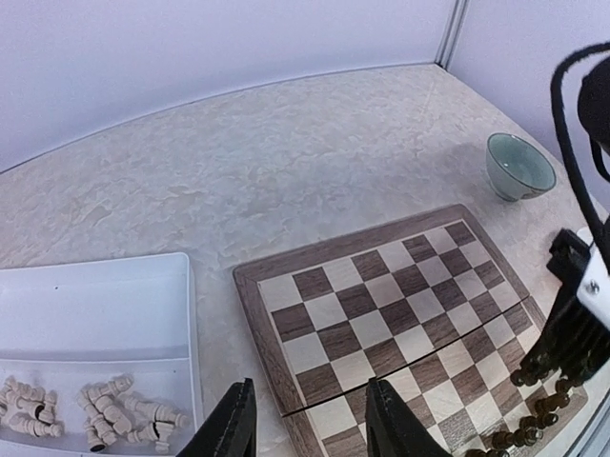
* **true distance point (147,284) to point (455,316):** 30.8 cm
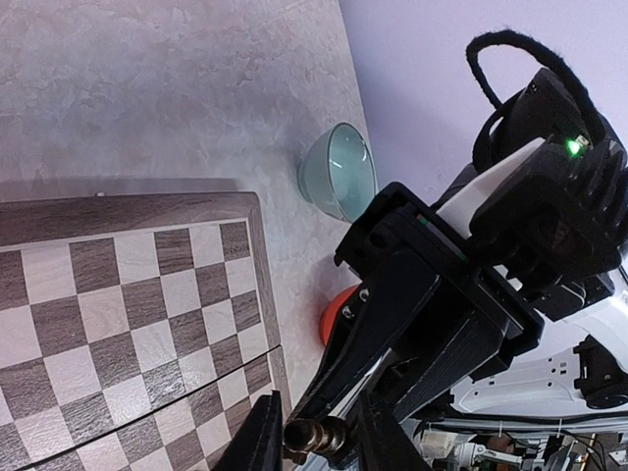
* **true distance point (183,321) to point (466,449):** 134.0 cm
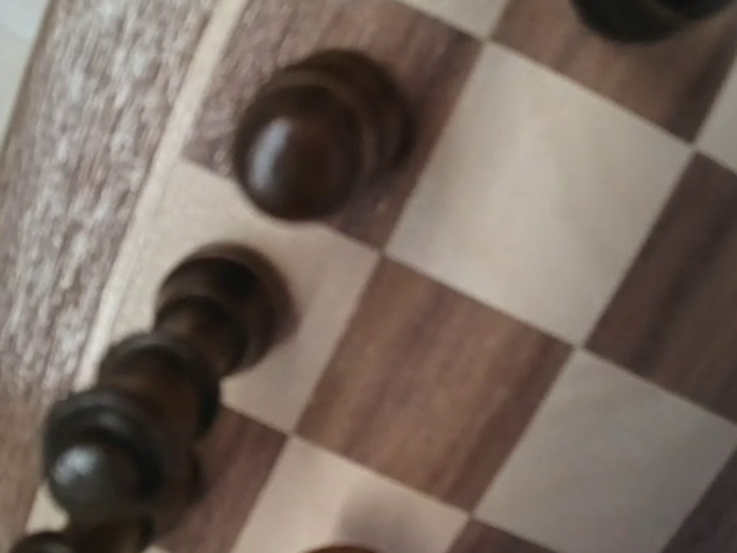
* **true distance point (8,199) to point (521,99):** 7.2 cm
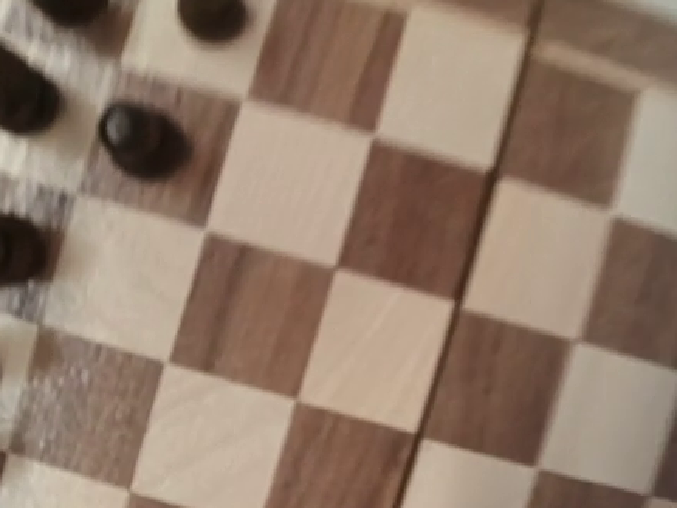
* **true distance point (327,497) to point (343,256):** 5.4 cm
